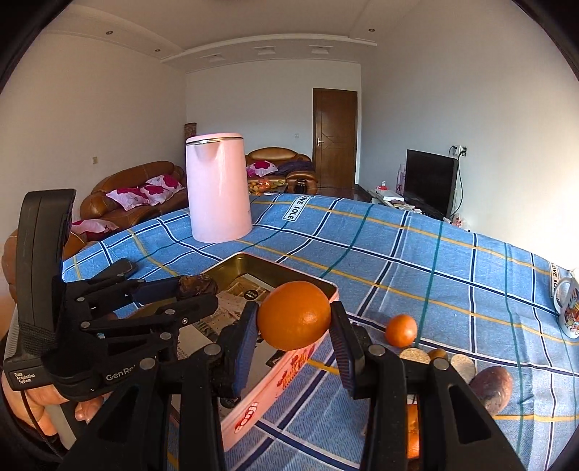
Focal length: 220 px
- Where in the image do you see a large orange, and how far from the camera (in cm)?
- column 294, row 315, 9.9 cm
